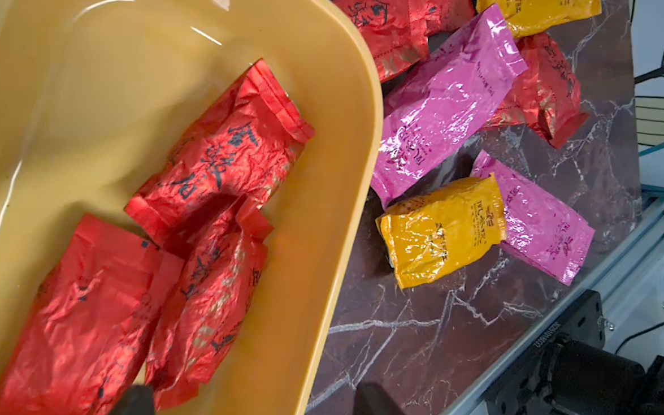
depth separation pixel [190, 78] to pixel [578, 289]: 0.305 m
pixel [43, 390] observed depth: 0.144 m
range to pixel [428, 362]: 0.350 m
